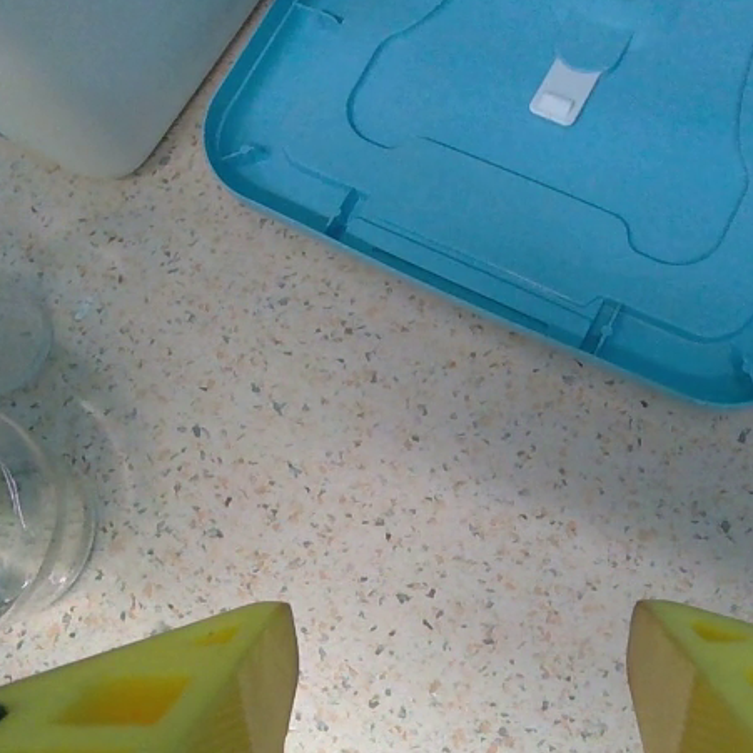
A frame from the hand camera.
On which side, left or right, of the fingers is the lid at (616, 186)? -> right
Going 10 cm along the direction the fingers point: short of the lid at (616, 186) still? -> yes
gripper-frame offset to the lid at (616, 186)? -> right by 6.0 cm, up by 3.3 cm and forward by 18.6 cm
